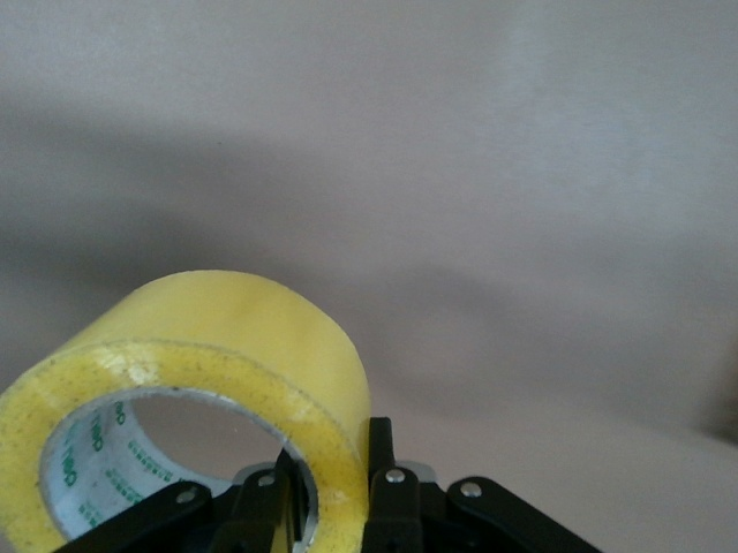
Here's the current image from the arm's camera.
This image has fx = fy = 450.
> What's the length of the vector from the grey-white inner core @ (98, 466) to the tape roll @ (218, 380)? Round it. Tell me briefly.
approx 0.07m
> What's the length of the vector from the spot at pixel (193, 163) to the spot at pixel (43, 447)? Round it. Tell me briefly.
approx 0.25m
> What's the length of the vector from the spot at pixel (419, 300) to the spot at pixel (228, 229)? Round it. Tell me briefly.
approx 0.16m
